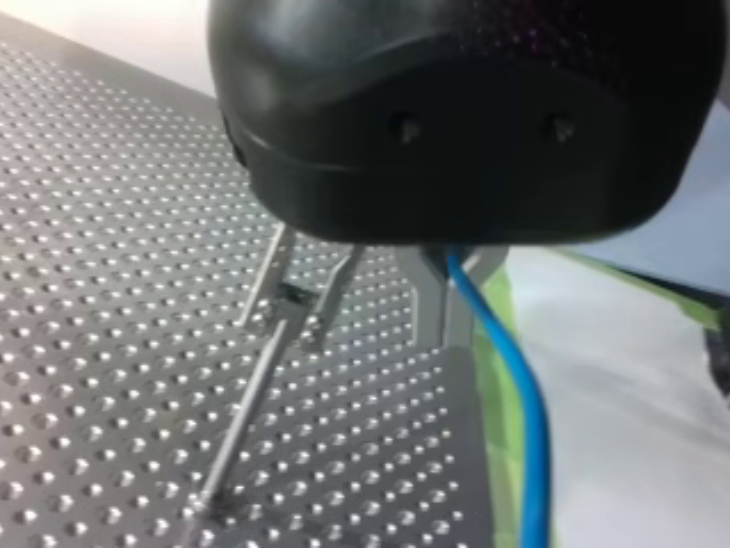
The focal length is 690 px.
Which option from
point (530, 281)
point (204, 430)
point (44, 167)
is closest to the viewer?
point (204, 430)

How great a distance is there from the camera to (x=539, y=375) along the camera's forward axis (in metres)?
0.525

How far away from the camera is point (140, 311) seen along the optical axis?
0.402 m

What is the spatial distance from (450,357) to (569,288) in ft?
0.778

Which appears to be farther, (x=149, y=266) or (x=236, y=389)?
(x=149, y=266)

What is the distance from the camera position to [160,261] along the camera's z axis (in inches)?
17.62

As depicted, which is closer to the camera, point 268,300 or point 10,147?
point 268,300

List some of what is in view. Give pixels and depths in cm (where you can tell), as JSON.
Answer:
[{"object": "thin clip post", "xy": [288, 313], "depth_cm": 25.6}, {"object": "blue cable", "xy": [537, 430]}]

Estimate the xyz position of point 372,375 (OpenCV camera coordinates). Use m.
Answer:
(0.005, 0.065, 0.440)

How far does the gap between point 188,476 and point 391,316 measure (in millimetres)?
215

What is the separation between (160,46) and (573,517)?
0.914m

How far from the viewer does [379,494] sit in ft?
1.186

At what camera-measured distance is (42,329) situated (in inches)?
14.45

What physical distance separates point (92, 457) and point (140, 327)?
0.096 metres

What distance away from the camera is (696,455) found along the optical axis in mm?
547

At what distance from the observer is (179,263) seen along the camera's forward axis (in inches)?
17.86

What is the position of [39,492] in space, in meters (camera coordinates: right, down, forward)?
(-0.135, 0.091, 0.292)

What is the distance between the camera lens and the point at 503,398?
1.565 feet
